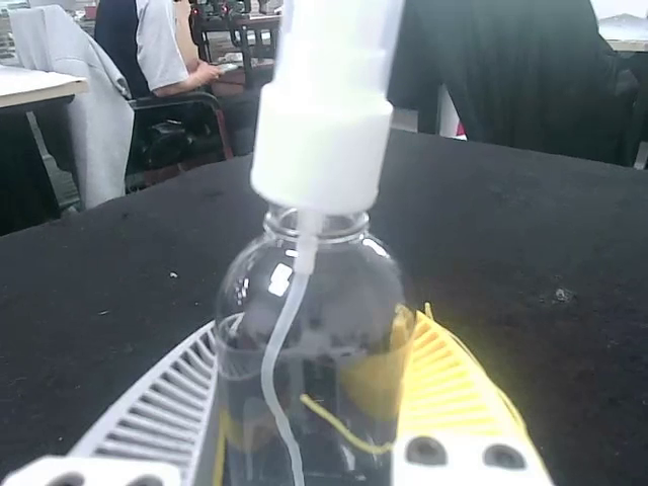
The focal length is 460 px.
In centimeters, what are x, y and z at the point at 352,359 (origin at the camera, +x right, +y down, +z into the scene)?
(0.8, 2.3, 8.8)

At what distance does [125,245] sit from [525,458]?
0.313 meters

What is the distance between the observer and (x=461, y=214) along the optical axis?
35.3 centimetres

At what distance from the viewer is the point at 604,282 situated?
10.37 inches

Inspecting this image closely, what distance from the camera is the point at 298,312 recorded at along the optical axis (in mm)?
86

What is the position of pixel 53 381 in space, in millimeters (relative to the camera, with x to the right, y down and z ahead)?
(-121, 66, 214)

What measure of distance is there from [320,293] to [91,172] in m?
1.328

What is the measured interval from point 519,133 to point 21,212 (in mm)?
1172

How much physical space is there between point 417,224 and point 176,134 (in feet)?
4.707

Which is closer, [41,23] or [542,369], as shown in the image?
[542,369]

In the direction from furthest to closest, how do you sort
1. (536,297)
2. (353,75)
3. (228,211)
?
(228,211), (536,297), (353,75)

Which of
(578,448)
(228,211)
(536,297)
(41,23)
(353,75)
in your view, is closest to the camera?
(353,75)

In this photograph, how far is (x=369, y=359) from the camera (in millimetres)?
89

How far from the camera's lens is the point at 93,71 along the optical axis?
1232 millimetres

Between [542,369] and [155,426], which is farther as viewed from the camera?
[542,369]

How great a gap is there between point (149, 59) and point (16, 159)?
546 millimetres

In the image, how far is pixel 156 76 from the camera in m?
1.489

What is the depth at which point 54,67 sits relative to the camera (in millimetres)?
1223

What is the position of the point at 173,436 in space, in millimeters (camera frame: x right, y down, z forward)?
(-26, 36, 85)

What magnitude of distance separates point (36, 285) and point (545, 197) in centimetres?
37.4

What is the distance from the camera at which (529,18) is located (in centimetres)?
63.4

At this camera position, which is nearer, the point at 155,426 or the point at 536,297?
the point at 155,426

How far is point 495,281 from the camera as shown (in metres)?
0.269
